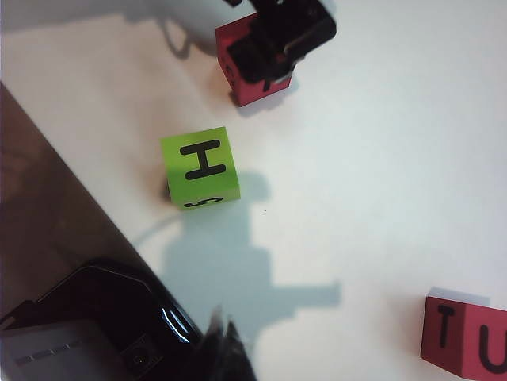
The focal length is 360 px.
Which appears later when sweeping across the photo from right to left, the red block near (463, 333) or the green block near (198, 158)?
The green block
If the arm must grab whichever item is horizontally nearer the right edge of the image, which does it take, the green block near (198, 158) or the red block near (463, 333)?
The red block
